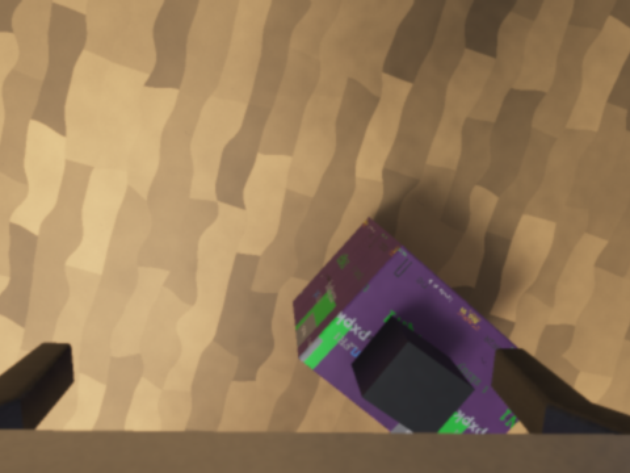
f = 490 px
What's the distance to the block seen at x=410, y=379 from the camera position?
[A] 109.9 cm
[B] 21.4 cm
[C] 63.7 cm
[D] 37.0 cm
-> [B]
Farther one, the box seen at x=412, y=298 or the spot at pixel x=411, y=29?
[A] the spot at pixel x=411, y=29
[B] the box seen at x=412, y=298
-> [A]
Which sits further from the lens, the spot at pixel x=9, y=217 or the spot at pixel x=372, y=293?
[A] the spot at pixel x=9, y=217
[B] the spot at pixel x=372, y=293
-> [A]
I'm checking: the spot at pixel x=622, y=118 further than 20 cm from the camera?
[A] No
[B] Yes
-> [B]
